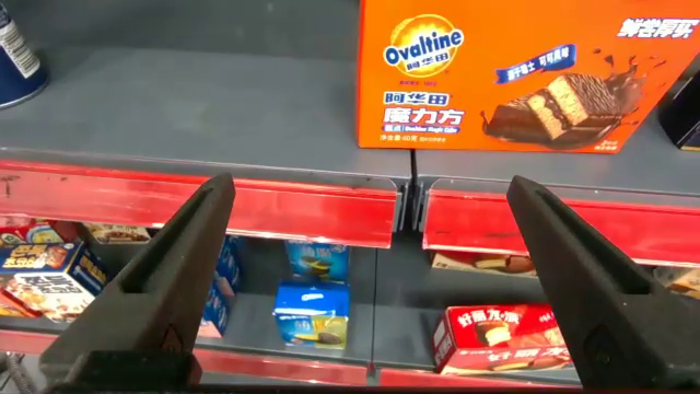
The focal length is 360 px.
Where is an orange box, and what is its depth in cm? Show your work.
Pixel: (511, 76)
Edge pixels: (359, 76), (677, 76)
Apparent span = 677 - 359 = 318 px
True span ≈ 17.3 cm
Depth = focal length · true span / apparent span = 360 · 17.3 / 318 = 19.6 cm
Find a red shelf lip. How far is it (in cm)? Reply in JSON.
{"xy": [343, 215], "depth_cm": 23.0}
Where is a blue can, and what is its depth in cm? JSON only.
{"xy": [23, 72], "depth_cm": 26.3}
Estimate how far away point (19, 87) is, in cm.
26.4
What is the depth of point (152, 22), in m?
0.353
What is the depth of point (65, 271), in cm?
45.4
